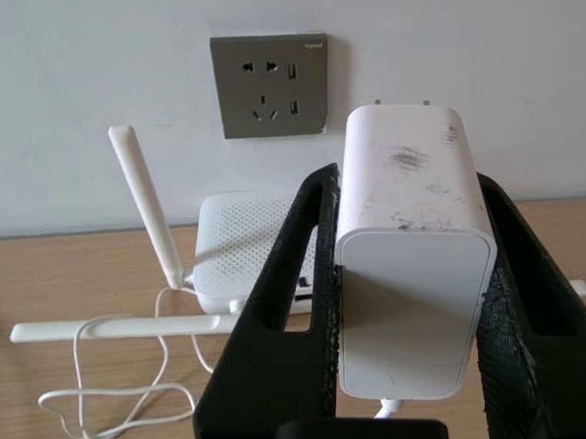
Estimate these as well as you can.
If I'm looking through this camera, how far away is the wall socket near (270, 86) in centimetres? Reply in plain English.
The wall socket near (270, 86) lies at roughly 38.5 cm from the camera.
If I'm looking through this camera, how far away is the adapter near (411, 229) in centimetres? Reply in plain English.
The adapter near (411, 229) lies at roughly 8.8 cm from the camera.
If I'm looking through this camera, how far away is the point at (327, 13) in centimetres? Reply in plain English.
The point at (327, 13) lies at roughly 34.8 cm from the camera.
